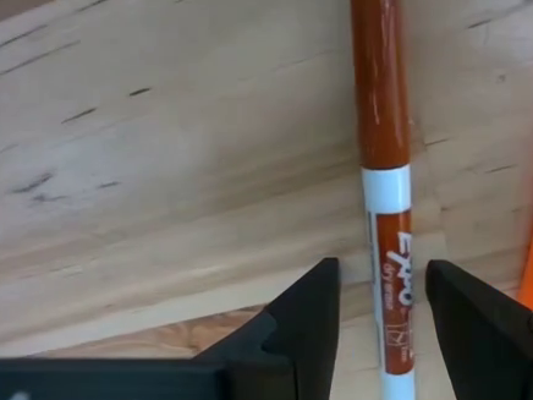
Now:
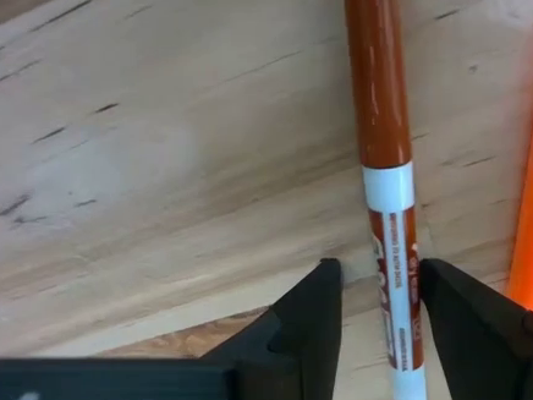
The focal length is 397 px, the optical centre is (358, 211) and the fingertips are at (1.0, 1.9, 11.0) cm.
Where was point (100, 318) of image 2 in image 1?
[112, 303]
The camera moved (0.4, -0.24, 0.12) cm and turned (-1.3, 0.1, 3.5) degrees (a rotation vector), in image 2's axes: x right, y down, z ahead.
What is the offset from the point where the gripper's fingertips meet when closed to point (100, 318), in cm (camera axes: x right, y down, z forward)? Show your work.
Match in image 1: (112, 303)
Lens distortion: small
Corrected for the turn = (112, 303) rotated by (1.3, -0.1, -3.5) degrees = (118, 308)
Shift in x = 118 − 100 = 18 px
Pixels from centre = 118 − 358 = -240 px
Depth = (focal length × move right − pixels from centre × move ahead) / shift = (397 × 0.4 − (-240) × 0.12) / 18 = (158.8 − (-28.8)) / 18 = 187.6 / 18 = 10.4 cm
Right of the camera = (x − centre x) × depth / focal length = (100 − 358) × 10.4 / 397 = -6.8 cm
Down from the camera = (y − centre y) × depth / focal length = (318 − 211) × 10.4 / 397 = 2.8 cm
Offset = (right, down, depth) − fingertips = (-6.8, 2.8, 10.4) − (1.0, 1.9, 11.0) = (-7.8, 0.9, -0.6) cm
If I closed now, would that point be between the fingertips? no
